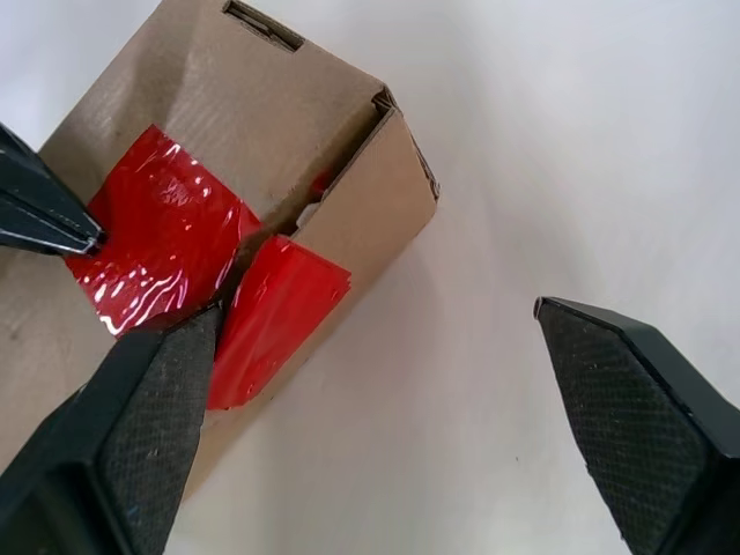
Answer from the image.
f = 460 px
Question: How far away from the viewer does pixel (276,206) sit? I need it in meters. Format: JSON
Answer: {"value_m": 0.101}

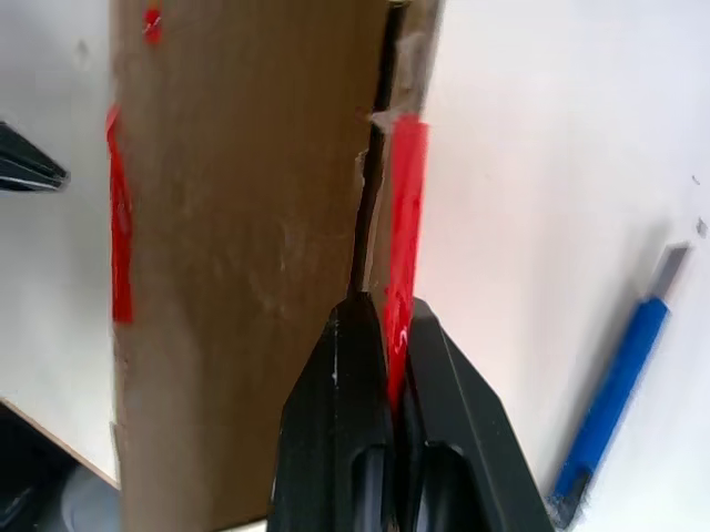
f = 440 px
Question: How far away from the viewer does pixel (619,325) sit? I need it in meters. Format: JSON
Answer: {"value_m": 0.204}

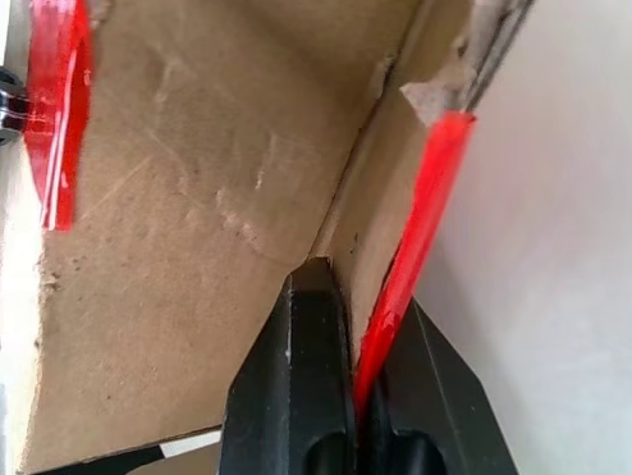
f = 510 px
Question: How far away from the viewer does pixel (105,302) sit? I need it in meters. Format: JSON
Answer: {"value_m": 0.083}

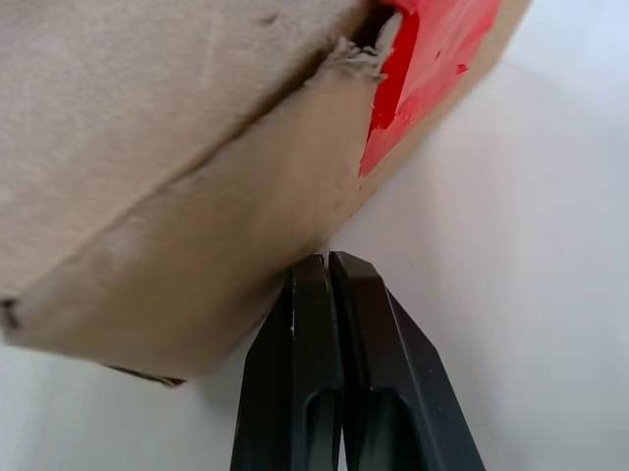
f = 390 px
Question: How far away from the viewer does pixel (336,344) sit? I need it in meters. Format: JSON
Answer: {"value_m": 0.061}

